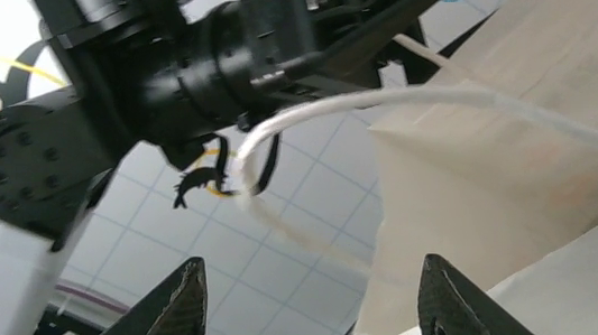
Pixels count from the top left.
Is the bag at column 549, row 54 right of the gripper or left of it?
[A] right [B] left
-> A
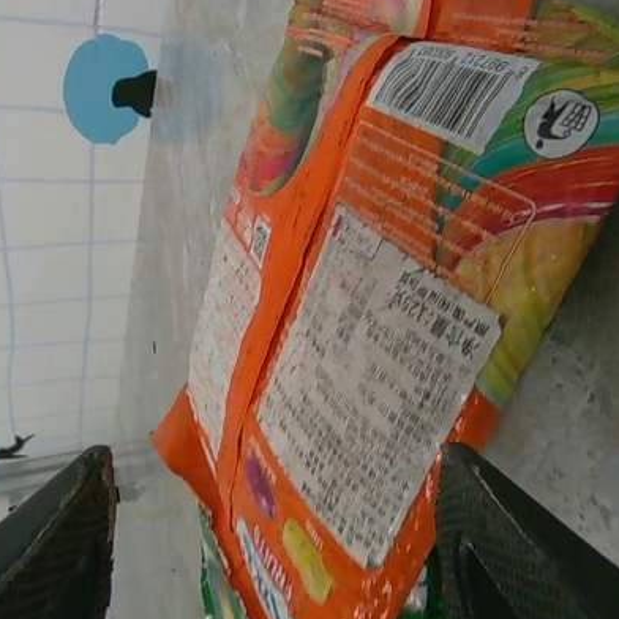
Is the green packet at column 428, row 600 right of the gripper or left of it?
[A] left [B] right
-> B
